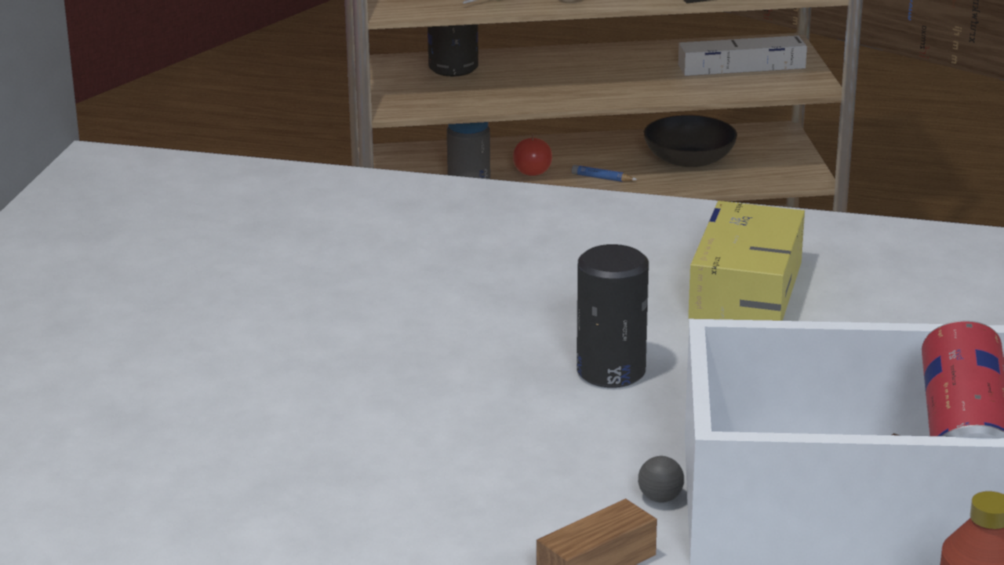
**Point (954,418) to the can at (964,380), how far?
(A) 0.04 metres
(B) 0.02 metres
(C) 0.16 metres
(D) 0.08 metres**
(A)

**In this image, is the can at (964,380) over 1.3 metres away from the camera?
(A) No
(B) Yes**
(B)

**What's the spatial distance between the block at (602,538) and the ball at (660,479)?
(A) 0.22 metres
(B) 0.11 metres
(C) 0.16 metres**
(B)

**Of the two, point (770,260) and the ball at (660,479), which one is farther back?
(A) the ball at (660,479)
(B) point (770,260)**
(B)

**Is point (471,501) less than 0.74 metres from the camera?
(A) No
(B) Yes**
(A)

**From the viewpoint of this shot, is the block at (602,538) under 4 metres away?
(A) Yes
(B) No**
(A)

**Which is nearest the camera out of point (954,418) and point (627,384)?
(A) point (627,384)
(B) point (954,418)**
(B)

